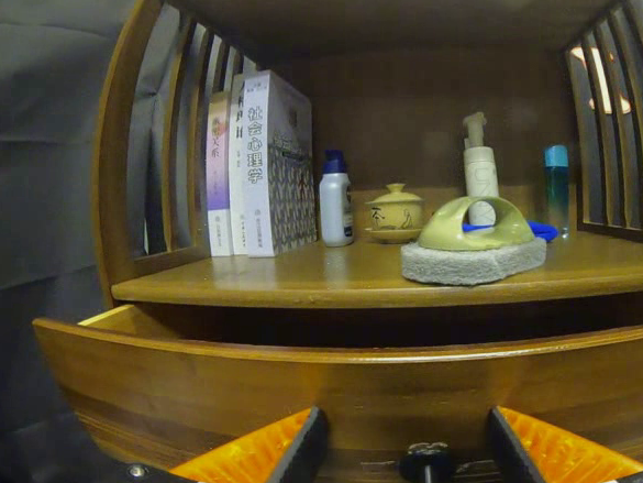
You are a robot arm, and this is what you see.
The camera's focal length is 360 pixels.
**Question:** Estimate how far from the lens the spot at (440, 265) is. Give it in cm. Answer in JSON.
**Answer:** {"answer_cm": 22.0}

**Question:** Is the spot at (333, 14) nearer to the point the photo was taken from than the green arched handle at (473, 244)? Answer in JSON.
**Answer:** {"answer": false}

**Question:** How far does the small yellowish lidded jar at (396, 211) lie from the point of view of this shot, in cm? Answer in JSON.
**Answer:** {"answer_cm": 44.5}

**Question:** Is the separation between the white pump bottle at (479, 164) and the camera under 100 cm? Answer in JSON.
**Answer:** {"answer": true}

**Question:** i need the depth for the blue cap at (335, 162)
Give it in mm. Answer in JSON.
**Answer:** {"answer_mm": 467}

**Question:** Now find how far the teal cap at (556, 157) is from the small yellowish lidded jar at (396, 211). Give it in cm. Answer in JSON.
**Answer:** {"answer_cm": 24.3}

